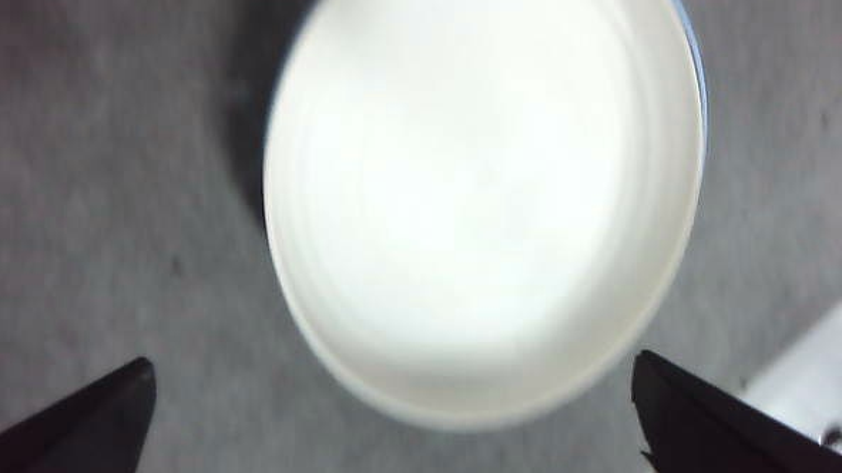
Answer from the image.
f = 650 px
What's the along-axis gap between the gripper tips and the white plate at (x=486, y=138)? 158 millimetres
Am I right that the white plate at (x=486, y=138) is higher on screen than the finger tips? yes
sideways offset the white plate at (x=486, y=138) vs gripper 36 millimetres right
